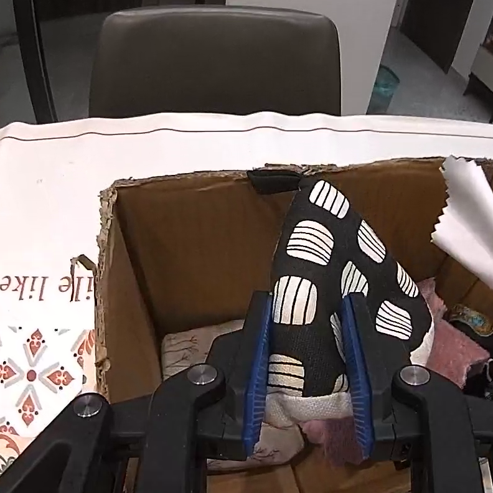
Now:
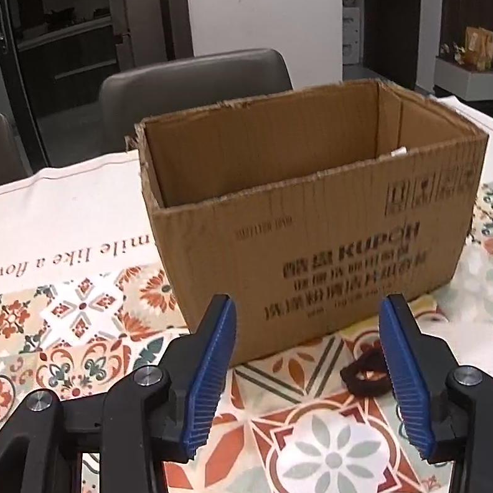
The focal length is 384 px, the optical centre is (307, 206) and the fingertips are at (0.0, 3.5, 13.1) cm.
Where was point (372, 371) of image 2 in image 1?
out of view
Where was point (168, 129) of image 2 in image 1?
[156, 200]
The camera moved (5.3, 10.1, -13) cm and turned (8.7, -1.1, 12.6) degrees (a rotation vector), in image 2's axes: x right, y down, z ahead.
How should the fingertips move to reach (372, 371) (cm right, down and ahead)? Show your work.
Same point in image 1: out of view, so can't triangulate
Estimated depth ≈ 26.8 cm
Right of the camera ≈ 4.9 cm
Down from the camera ≈ 12.4 cm
From the fingertips = (right, down, depth) - fingertips = (4.9, 12.4, 26.8) - (0.0, 3.5, 13.1) = (4.9, 8.9, 13.7) cm
If I closed now, would that point be between the fingertips? no
